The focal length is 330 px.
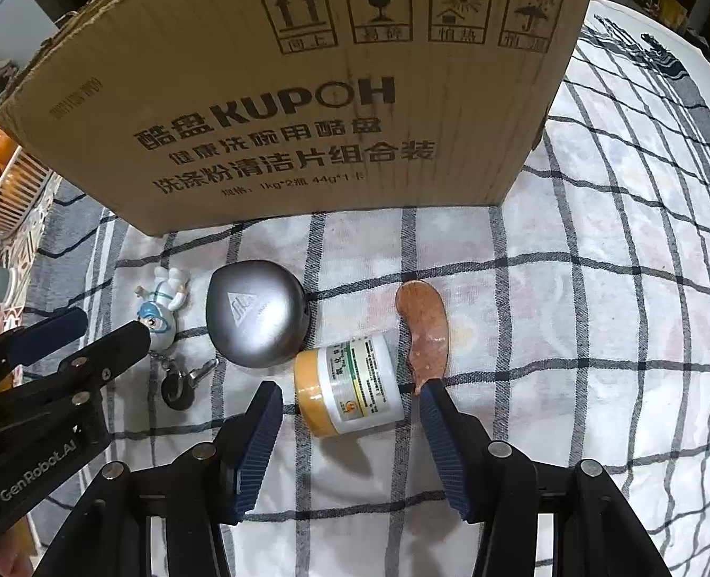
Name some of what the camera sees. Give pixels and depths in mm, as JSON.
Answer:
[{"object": "cloth", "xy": [582, 362], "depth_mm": 141}]

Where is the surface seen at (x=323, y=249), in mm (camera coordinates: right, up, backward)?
(-17, 22, -176)

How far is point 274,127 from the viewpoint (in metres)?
0.108

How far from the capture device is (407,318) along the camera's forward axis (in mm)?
153

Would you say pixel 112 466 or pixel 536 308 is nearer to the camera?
pixel 112 466

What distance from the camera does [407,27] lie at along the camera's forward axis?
67 millimetres

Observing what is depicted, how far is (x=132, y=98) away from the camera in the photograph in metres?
0.079

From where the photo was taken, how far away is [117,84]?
71 mm

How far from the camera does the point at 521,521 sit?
1.85 inches

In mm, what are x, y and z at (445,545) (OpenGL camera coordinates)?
(47, -131, -124)

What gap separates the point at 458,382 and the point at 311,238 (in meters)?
0.109

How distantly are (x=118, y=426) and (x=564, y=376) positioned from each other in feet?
0.904

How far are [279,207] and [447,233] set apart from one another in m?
0.092

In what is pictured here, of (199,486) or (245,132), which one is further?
(245,132)

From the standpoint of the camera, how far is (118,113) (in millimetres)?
84

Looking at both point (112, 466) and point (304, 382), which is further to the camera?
point (304, 382)

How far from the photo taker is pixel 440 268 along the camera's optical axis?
165 millimetres

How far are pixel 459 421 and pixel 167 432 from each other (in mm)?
167
